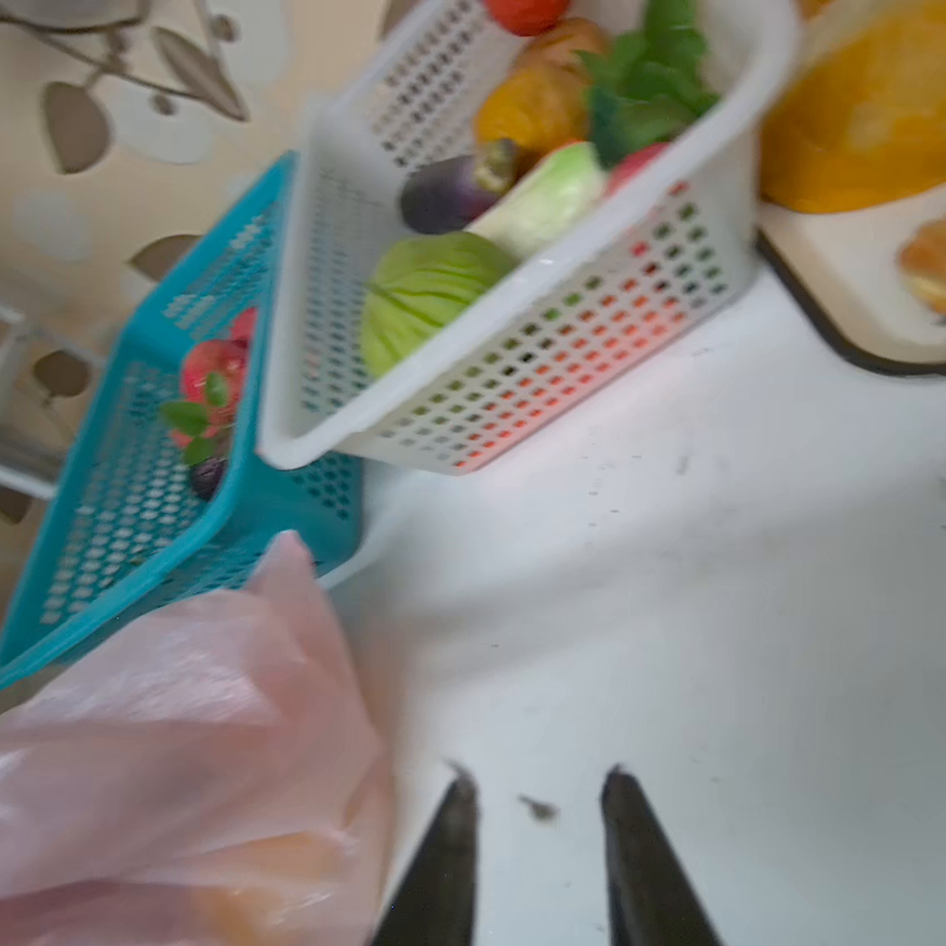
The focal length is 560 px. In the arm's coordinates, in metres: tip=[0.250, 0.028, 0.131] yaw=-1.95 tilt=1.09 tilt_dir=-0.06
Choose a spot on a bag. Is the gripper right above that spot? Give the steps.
Bag: at (109, 784)
Spot straight below the gripper: (731, 826)
Error right in the picture ≈ -0.155 m
Error up in the picture ≈ 0.010 m
Picture right, in the arm's axes = (cos(yaw), sin(yaw)) = (cos(-1.95), sin(-1.95)) = (-0.370, -0.929)
Picture up, in the arm's axes = (-sin(yaw), cos(yaw)) = (0.929, -0.370)
Move = error right * picture right + error up * picture up = -0.155 * (-0.370, -0.929) + 0.010 * (0.929, -0.370) = (0.067, 0.140) m
Goal = tip + move = (0.250, 0.028) + (0.067, 0.140) = (0.317, 0.168) m
Length of the move = sqrt(0.067^2 + 0.140^2) = 0.155 m
Lined up (within 0.02 m)? 0.155 >= 0.02, so no
